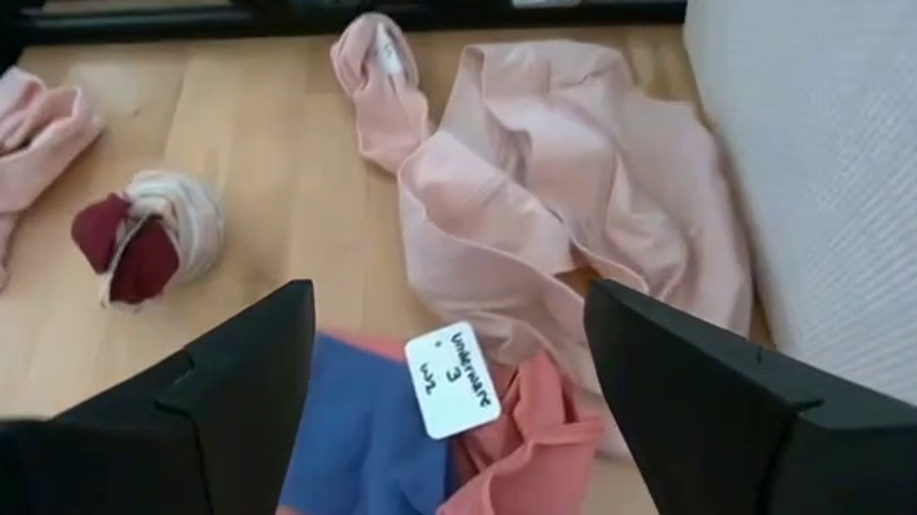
| the pink garment near 9,147 sideways correction | 11 inches left. |
| the white paper tag near 444,356 distance (gripper tips) | 6 inches. |
| the pink garment near 9,147 approach depth from the gripper tips | 10 inches. |
